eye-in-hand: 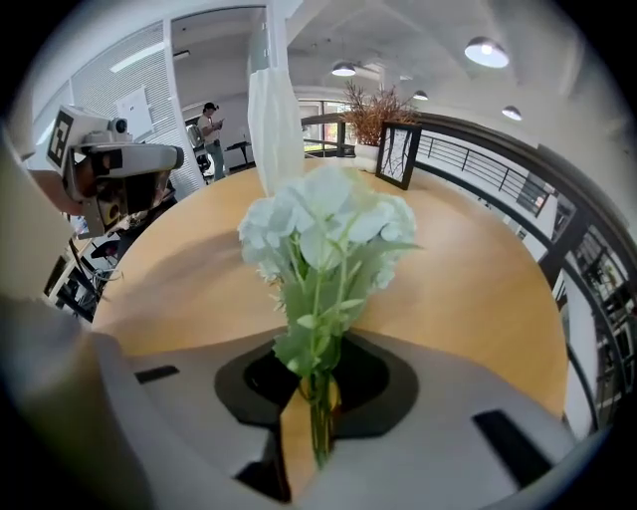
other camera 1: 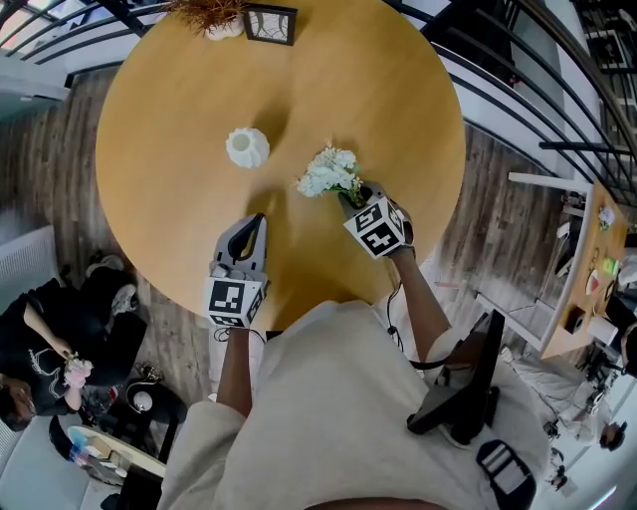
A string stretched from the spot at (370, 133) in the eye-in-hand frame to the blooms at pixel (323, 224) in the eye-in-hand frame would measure 0.412 m.
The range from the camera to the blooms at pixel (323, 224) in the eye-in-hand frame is 0.096 m.
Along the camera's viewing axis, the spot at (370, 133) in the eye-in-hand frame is 0.333 m out.
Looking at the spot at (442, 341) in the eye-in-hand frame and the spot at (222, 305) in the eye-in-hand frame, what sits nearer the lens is the spot at (442, 341) in the eye-in-hand frame.
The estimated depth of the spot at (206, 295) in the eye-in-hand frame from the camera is 0.132 m.
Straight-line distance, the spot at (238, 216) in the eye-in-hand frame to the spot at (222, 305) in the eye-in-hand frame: 0.179 m.
